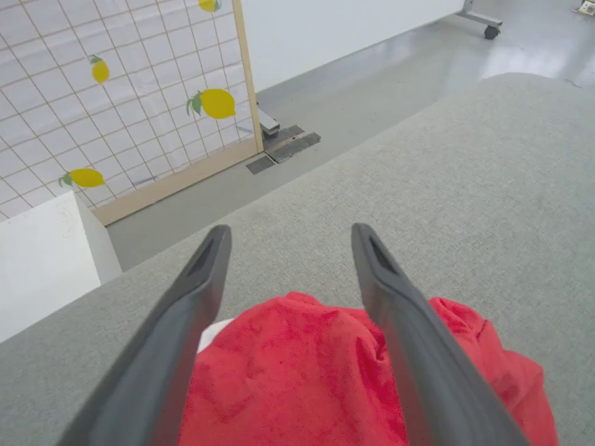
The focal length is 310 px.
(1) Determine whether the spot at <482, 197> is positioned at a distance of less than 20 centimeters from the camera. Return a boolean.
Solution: false
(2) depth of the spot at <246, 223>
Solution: 30.8 centimeters
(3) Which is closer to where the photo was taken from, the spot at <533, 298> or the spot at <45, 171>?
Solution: the spot at <533, 298>
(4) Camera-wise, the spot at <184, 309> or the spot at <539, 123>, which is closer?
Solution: the spot at <184, 309>
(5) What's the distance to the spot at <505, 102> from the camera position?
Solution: 42.6 centimeters
